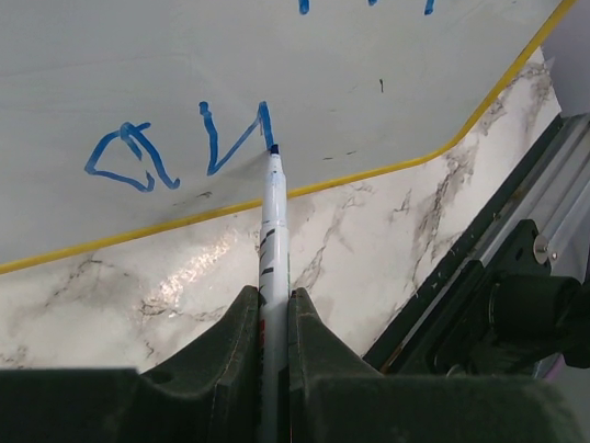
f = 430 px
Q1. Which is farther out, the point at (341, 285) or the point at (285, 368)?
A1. point at (341, 285)

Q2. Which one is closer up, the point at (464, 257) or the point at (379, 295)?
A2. point at (379, 295)

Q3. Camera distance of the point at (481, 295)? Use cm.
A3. 36.5

